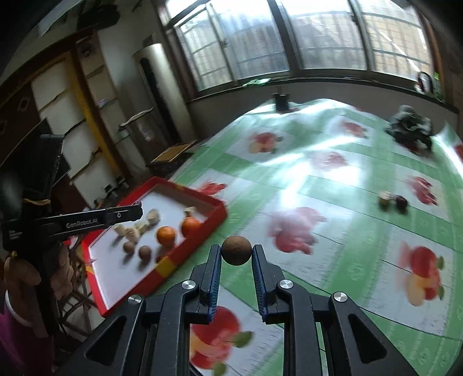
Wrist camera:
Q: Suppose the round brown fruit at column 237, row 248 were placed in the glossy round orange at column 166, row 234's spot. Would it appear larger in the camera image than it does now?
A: No
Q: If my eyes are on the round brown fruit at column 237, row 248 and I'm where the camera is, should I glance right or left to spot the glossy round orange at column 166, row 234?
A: Left
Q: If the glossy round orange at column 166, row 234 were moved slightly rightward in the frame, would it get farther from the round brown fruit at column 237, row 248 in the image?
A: No
